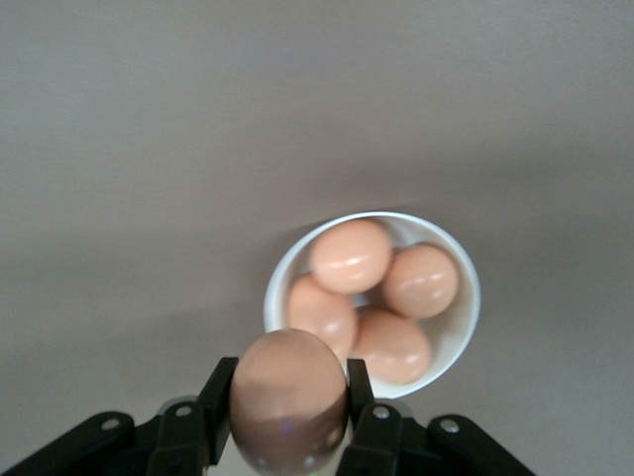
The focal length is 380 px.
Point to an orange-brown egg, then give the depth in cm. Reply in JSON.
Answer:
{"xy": [288, 405], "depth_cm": 12.5}

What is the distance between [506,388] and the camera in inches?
11.44

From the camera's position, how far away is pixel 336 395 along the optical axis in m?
0.13

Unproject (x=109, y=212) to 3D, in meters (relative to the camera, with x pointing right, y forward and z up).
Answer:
(-0.132, 0.240, 0.017)

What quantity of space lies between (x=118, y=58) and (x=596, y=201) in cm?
30.9

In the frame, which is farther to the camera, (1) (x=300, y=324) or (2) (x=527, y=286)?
(2) (x=527, y=286)

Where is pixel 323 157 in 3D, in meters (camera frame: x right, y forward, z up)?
(0.002, 0.235, 0.050)

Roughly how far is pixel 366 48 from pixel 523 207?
142mm

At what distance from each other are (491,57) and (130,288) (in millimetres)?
269

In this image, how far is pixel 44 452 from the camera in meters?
0.10

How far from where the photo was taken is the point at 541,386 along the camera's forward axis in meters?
0.29

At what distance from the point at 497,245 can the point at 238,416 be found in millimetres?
203

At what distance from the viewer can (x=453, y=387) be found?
0.29 m

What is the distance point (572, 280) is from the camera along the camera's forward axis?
10.48 inches

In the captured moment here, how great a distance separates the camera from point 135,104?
0.22m

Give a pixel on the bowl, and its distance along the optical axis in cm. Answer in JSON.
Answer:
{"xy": [472, 297], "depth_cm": 22.3}

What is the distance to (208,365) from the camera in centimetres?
27.5

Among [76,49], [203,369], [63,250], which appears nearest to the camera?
[76,49]

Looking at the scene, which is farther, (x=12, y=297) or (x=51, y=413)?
(x=51, y=413)
